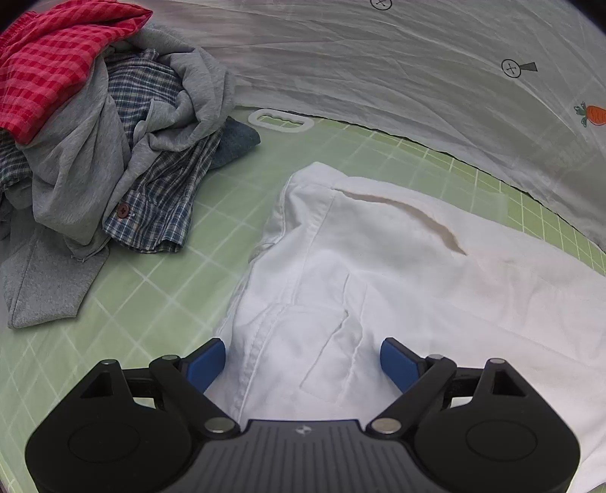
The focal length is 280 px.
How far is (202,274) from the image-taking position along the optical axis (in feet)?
0.732

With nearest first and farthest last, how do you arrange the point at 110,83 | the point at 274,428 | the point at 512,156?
1. the point at 274,428
2. the point at 110,83
3. the point at 512,156

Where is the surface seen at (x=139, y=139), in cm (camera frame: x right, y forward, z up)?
(-14.1, 19.3, 11.7)

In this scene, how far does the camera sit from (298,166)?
0.297 m

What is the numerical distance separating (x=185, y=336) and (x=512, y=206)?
392 mm

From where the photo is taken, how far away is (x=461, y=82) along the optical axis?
0.267 meters

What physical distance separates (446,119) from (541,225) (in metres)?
0.195

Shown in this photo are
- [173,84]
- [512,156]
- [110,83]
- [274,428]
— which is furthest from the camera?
[512,156]

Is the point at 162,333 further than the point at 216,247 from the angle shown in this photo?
No

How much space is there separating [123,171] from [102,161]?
2.5cm

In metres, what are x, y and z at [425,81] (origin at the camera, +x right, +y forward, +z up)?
(0.166, 0.292, 0.263)

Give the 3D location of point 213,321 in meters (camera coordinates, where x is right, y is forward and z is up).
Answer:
(-0.067, 0.202, -0.035)

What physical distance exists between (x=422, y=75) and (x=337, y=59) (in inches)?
4.80

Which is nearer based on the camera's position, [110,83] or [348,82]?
[110,83]

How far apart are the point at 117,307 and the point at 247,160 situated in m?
0.211

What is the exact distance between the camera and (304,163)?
30.0 cm

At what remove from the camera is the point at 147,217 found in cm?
22.0

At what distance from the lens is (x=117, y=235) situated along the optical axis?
201mm

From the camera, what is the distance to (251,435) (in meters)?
0.057

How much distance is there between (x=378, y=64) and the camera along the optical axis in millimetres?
301

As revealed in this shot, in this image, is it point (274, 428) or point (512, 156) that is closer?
point (274, 428)

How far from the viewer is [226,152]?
0.934 ft
